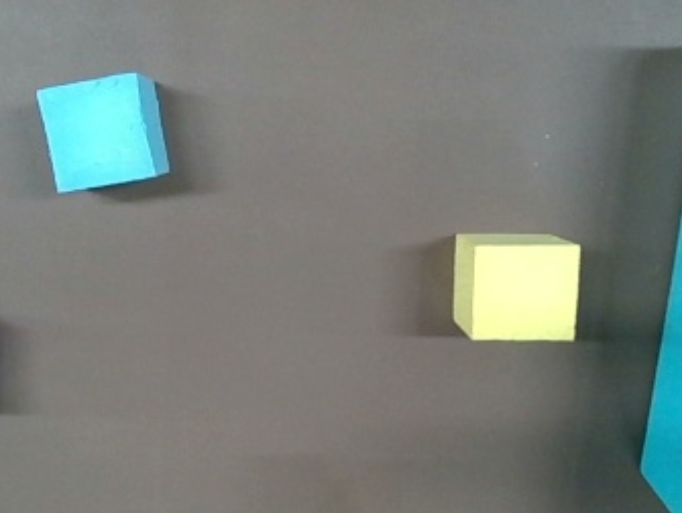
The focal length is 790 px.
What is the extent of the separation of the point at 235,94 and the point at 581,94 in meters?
0.225

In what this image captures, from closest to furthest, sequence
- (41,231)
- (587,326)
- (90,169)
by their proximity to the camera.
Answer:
(90,169)
(41,231)
(587,326)

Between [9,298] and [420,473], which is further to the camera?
[420,473]

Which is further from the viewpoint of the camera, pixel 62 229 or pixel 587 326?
pixel 587 326

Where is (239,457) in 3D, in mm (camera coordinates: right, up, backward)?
(-73, -144, -553)

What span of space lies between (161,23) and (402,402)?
0.301 meters

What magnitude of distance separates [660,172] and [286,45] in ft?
0.859

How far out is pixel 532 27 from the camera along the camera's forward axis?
52.4cm

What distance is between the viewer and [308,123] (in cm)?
52.3

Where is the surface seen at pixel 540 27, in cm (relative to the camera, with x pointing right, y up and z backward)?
(12.7, 14.6, -52.4)

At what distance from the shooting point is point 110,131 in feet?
1.504

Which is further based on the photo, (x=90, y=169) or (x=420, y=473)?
(x=420, y=473)

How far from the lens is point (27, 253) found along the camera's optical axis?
1.713ft

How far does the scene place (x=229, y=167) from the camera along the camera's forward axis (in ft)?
1.717

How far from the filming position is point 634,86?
1.751ft

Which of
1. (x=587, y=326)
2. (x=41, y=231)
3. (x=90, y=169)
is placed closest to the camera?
(x=90, y=169)

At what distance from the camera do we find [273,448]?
55.3 centimetres

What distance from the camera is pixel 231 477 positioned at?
0.554 m

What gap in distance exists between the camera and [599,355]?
1.834 feet

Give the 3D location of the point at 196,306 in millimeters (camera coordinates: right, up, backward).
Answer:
(-100, -34, -535)

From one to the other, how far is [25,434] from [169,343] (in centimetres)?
12.6

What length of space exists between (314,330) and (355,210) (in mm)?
87

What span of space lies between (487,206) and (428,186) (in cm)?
4.2
